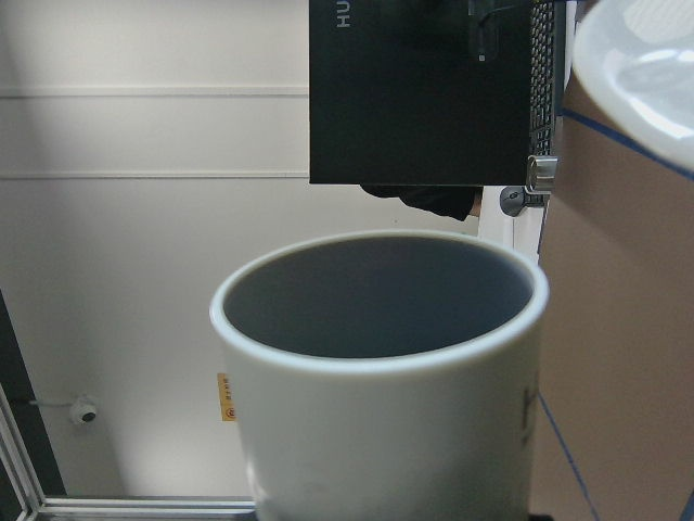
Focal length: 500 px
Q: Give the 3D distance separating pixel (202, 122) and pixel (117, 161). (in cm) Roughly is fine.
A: 50
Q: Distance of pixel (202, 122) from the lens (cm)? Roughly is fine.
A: 255
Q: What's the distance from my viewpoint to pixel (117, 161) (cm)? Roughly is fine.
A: 261
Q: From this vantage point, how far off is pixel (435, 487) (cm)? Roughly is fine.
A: 10
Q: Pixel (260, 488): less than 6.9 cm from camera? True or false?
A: False
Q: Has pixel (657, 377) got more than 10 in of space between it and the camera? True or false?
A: True
